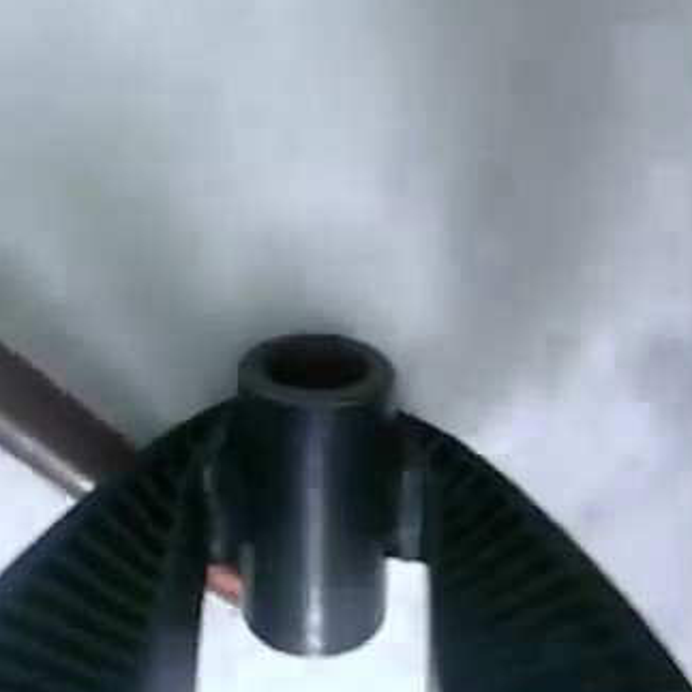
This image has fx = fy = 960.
Prompt: At which pixel can you see the black cylindrical sleeve, and how far away, in centimeters? Return JSON.
Response: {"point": [316, 530], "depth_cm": 12.1}

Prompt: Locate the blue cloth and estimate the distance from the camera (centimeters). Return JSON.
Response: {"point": null, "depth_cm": null}

